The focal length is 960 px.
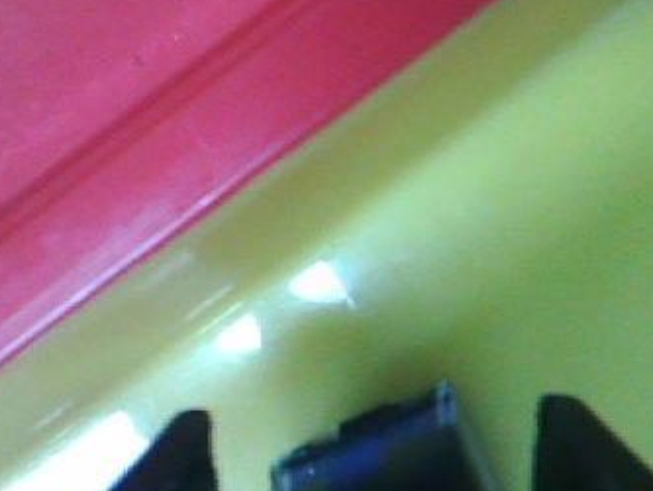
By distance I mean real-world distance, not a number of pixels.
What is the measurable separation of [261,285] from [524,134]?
0.05 metres

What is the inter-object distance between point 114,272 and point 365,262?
4.0 centimetres

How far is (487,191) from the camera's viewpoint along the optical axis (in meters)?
0.16

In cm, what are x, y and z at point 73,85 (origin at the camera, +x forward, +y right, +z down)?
(16.3, -4.2, -2.7)

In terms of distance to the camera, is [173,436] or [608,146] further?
[608,146]

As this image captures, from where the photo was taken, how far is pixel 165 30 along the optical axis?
16.1 cm

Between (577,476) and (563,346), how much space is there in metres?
0.07

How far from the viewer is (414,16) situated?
0.15 m

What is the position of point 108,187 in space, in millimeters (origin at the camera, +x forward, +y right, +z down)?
(148, -33, -9)

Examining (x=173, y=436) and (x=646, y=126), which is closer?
(x=173, y=436)

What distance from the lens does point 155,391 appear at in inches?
6.48

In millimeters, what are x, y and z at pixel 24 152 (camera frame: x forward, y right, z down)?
(164, -50, -16)

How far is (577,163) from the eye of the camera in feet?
0.51

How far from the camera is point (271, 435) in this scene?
0.16m

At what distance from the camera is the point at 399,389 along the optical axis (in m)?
0.16

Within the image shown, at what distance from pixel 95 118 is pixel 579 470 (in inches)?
4.01

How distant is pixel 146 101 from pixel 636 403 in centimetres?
9.4

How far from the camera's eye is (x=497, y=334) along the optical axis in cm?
16.0

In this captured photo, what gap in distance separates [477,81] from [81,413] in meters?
0.09

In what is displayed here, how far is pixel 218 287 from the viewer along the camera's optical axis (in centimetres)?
15.7
